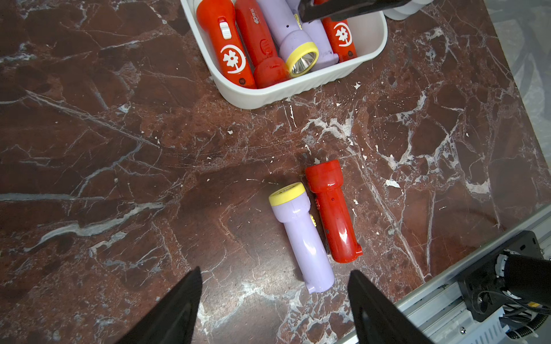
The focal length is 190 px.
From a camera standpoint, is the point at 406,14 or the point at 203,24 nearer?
the point at 203,24

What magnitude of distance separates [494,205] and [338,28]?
41.1cm

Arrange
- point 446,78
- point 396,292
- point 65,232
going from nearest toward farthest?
point 65,232, point 396,292, point 446,78

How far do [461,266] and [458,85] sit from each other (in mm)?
313

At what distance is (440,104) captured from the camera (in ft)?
1.169

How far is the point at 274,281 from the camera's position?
243 millimetres

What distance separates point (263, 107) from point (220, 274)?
0.209 metres

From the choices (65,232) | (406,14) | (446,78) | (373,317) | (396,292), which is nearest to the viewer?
(373,317)

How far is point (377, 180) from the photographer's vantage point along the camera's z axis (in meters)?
0.301

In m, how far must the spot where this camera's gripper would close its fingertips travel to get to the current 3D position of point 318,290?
0.162

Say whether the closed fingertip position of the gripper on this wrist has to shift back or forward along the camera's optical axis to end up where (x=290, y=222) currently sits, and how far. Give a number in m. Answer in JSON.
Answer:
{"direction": "forward", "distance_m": 0.132}

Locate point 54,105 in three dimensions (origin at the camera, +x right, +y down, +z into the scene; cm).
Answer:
(-24.0, -6.8, 21.1)

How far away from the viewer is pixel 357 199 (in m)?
0.287

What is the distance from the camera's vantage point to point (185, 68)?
25.1 centimetres

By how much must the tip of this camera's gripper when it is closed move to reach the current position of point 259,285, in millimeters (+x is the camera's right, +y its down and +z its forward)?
(-18, 81, 143)

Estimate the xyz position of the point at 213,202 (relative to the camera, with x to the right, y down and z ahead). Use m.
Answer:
(-0.074, 0.036, 0.238)

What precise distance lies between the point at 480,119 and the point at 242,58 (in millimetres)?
470

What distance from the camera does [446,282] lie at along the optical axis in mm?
306

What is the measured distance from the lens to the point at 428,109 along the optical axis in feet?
1.141

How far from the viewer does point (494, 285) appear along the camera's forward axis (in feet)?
1.027

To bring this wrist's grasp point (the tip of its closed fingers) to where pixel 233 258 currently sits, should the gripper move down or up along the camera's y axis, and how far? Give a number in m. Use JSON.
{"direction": "down", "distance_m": 0.049}

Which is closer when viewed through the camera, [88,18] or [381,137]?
[88,18]

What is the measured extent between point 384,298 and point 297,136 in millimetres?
224

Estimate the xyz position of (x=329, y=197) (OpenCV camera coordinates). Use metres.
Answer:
(0.070, 0.031, 0.240)

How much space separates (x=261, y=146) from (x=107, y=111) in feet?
0.598

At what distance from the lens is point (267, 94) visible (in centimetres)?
20.8

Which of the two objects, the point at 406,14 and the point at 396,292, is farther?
the point at 406,14
